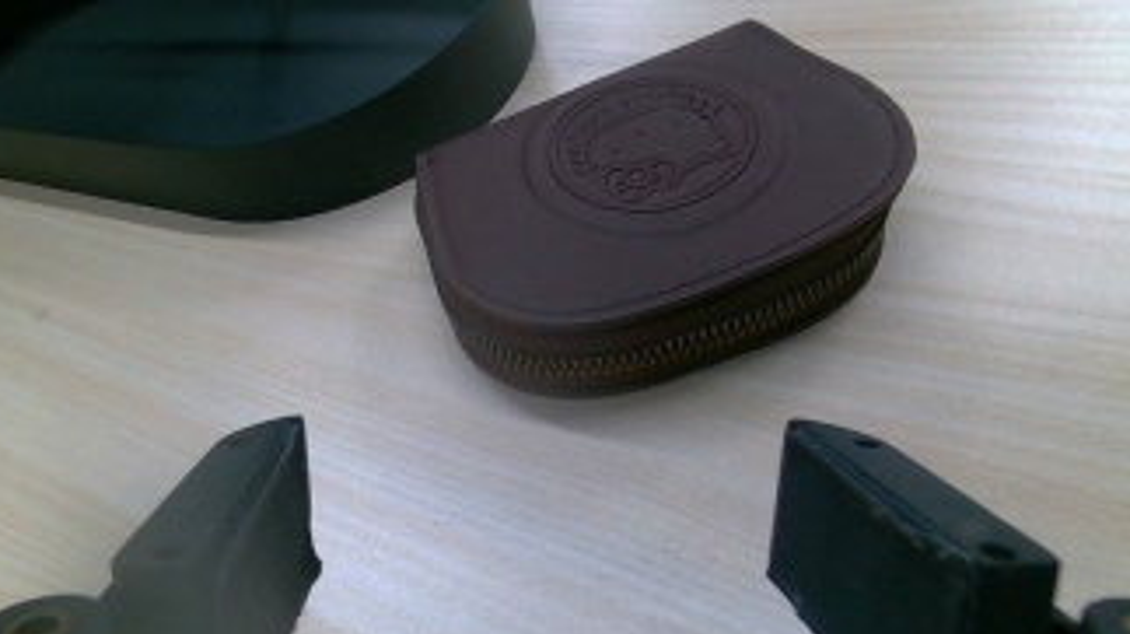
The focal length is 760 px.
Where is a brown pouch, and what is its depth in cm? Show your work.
Location: (652, 218)
Edge pixels: (444, 306), (906, 122)
Span in the image = √((906 - 444)² + (306 - 122)²) = 497 px
True span ≈ 10.8 cm
Distance = focal length × true span / span in the image = 760 × 10.8 / 497 = 16.5 cm
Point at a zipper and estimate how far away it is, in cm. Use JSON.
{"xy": [603, 373], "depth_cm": 16.3}
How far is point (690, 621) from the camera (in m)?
0.142
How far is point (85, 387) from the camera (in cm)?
22.2
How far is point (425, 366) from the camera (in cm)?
19.3
